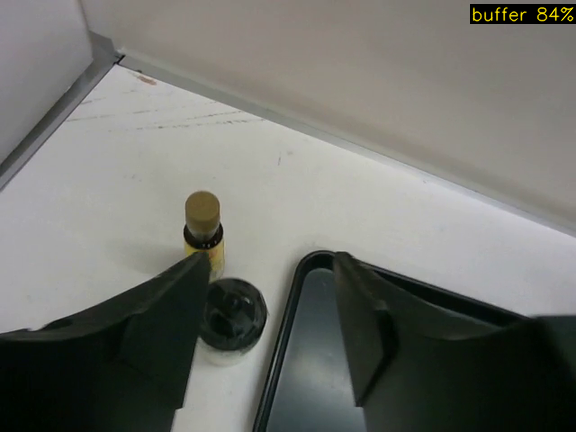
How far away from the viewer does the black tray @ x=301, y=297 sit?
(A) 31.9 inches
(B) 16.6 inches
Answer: B
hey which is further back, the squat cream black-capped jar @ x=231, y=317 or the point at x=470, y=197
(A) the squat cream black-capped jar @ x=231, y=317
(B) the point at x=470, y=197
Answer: B
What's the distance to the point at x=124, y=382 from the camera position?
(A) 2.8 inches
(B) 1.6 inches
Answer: A
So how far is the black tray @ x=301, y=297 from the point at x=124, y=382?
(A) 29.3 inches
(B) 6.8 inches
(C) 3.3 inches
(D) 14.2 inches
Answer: D
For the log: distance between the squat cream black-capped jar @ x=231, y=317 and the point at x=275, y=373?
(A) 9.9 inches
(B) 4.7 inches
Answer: B
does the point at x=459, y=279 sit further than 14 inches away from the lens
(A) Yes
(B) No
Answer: A
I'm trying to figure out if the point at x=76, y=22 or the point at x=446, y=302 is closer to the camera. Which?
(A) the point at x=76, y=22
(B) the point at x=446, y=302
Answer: B
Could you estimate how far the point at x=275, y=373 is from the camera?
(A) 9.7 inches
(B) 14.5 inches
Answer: B
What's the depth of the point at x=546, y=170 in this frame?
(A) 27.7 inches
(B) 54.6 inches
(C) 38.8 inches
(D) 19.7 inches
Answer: D
